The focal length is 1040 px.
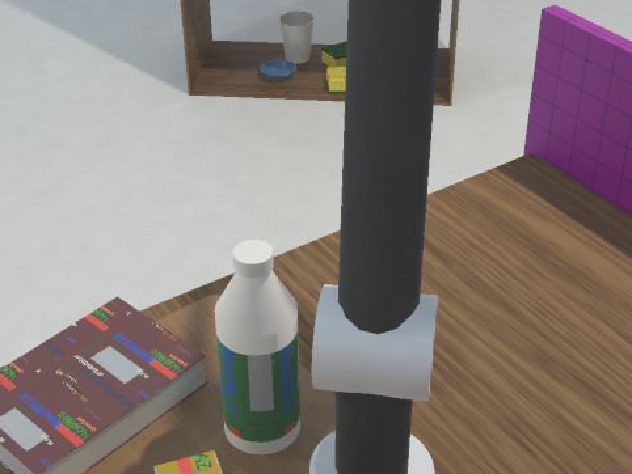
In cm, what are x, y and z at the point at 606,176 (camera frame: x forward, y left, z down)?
(113.7, -31.6, -6.7)

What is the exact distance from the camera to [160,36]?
2846 millimetres

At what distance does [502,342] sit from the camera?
969 millimetres

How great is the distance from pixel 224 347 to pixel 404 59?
29.6 cm

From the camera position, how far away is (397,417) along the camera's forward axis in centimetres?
74.3

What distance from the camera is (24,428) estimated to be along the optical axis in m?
0.84

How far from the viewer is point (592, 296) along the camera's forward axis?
1.02 m

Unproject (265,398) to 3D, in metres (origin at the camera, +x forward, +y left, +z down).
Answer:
(0.823, 0.040, 0.127)

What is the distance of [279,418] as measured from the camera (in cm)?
84.3

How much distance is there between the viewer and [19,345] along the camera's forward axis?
185.4 cm

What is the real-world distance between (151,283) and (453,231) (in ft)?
3.28

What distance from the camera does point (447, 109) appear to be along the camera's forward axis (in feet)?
8.23

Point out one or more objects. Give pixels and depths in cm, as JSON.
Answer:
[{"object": "bottle", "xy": [258, 354], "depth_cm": 79.4}, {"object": "book", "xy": [79, 396], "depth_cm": 87.0}]
